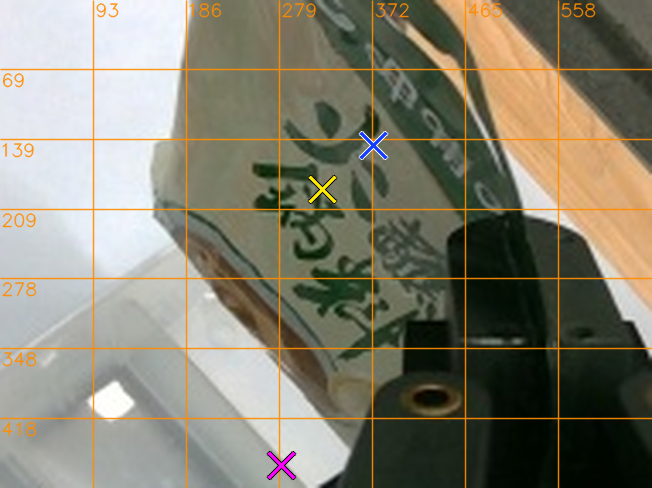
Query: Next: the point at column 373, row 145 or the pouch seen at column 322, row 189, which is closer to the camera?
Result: the point at column 373, row 145
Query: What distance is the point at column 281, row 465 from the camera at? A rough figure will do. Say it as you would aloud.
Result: thirty centimetres
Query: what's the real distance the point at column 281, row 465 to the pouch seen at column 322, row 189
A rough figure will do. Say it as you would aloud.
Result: seventeen centimetres
